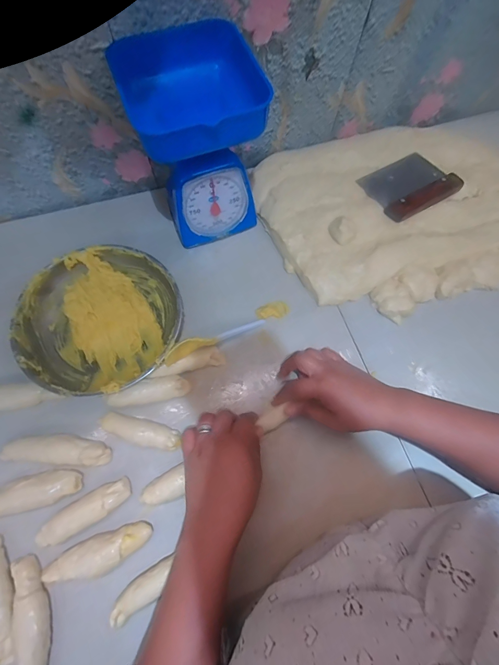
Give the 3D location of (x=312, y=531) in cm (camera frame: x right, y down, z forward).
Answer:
(7.6, 23.8, 37.3)

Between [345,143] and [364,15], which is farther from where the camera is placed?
[345,143]

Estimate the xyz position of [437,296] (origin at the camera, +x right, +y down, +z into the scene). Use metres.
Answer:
(0.275, -0.053, 0.457)

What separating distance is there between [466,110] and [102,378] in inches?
31.97

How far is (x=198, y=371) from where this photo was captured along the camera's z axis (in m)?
0.412

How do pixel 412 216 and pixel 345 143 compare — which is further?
pixel 345 143

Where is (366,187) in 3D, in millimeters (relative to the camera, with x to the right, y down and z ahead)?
(190, -237, 508)

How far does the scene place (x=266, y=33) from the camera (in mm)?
390

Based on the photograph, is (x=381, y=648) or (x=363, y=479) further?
(x=363, y=479)

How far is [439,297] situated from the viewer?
45.7 centimetres

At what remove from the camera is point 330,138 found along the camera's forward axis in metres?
0.581

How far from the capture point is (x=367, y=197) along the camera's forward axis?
0.497m

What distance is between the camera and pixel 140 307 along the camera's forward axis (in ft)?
1.420

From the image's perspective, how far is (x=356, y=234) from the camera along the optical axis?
469 millimetres

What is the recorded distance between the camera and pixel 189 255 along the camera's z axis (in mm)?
482

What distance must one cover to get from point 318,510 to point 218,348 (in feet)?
0.779

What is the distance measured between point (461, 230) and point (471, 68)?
0.299 metres

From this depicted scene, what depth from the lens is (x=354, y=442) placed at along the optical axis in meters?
0.400

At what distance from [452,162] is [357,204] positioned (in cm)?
20.4

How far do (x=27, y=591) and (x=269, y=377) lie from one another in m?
0.339

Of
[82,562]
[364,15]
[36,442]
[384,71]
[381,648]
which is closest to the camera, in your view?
[381,648]

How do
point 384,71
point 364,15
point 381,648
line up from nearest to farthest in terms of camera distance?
1. point 381,648
2. point 364,15
3. point 384,71

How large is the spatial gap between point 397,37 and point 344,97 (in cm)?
9.5
